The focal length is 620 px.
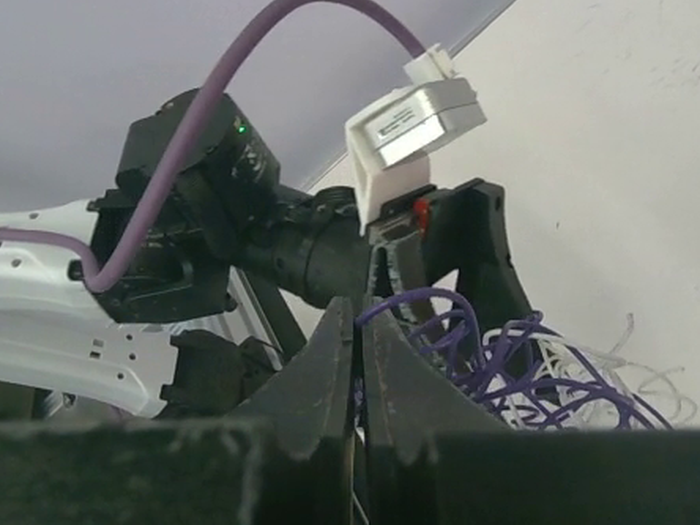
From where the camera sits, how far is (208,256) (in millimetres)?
340

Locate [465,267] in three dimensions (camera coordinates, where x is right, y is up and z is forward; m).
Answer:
(0.063, -0.002, 0.333)

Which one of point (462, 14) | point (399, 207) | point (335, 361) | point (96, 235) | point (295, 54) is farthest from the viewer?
point (462, 14)

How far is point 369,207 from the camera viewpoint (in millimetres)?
278

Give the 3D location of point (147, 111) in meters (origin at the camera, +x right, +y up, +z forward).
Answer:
(-0.240, 0.180, 0.726)

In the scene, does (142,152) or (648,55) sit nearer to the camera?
(142,152)

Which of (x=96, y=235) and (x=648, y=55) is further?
(x=648, y=55)

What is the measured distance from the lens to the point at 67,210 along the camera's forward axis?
14.68 inches

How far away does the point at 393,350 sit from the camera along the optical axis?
0.10 m

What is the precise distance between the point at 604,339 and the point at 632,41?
0.33 m

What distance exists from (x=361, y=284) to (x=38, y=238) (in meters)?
0.20

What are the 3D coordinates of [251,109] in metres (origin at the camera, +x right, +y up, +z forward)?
(-0.126, 0.196, 0.782)

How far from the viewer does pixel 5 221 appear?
0.37 metres

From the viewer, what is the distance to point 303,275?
31.9 cm

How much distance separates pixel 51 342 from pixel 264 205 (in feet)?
0.86

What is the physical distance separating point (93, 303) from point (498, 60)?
553 millimetres

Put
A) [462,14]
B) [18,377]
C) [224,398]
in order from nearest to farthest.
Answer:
1. [18,377]
2. [224,398]
3. [462,14]

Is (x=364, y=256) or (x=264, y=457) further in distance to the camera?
(x=364, y=256)

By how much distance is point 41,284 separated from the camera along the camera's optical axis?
1.175 ft

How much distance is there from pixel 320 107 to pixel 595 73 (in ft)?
1.16

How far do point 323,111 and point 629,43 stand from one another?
38.7 centimetres

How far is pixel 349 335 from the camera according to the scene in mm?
115

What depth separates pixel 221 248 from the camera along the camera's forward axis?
328 millimetres
